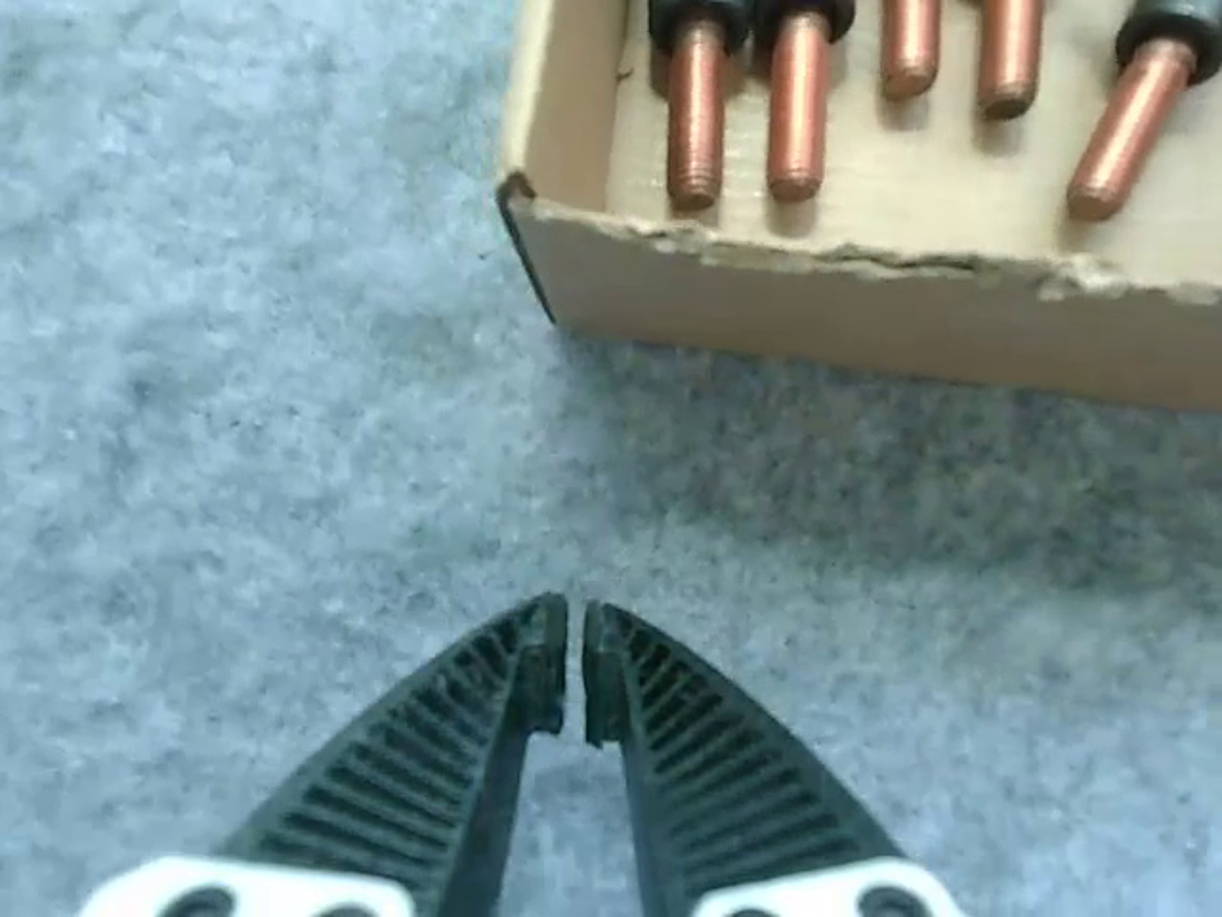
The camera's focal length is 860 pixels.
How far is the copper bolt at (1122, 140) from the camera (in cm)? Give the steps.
Physical span ≈ 3.3 cm
Opposite edges: (1081, 219), (1175, 40)
Span in pixels = √((1175 − 1081)² + (219 − 40)²) = 202 px
Distance = focal length × physical span ÷ span in pixels = 860 × 3.3 ÷ 202 = 14.0 cm
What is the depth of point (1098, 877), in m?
0.132
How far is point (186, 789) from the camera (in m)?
0.139
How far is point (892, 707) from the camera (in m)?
0.138
